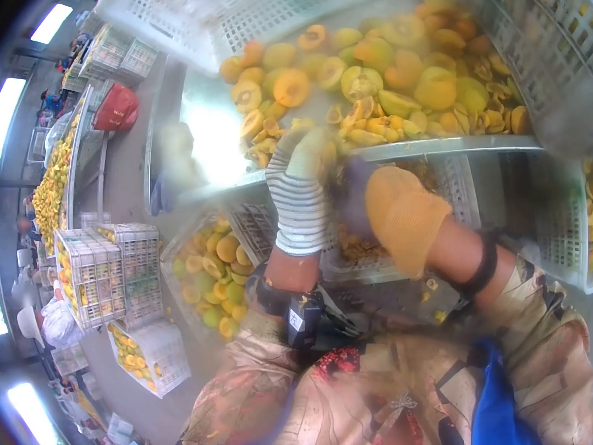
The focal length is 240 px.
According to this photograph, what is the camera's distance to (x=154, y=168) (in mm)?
443

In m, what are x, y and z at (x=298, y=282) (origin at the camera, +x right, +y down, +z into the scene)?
(0.002, 0.066, 0.257)

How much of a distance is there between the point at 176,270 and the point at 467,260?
0.79 m

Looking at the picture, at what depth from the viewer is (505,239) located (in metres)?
0.24

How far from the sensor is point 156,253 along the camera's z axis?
108.1cm

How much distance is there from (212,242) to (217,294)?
0.16 m

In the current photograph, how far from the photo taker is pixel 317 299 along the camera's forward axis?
228 millimetres

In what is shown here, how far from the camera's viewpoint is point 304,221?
233mm

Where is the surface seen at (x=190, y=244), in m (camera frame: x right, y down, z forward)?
(-0.325, 0.063, 0.671)

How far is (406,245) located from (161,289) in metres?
1.30

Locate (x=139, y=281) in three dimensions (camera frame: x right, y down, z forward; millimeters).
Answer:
(-782, 272, 951)

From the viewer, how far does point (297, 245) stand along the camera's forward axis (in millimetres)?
243

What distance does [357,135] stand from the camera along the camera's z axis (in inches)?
11.10

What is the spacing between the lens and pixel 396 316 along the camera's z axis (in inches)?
26.19

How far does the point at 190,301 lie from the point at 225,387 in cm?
58.2

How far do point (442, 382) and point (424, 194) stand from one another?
17.5 centimetres

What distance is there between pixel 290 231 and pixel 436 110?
25.5 centimetres

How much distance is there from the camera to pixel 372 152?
0.27 metres
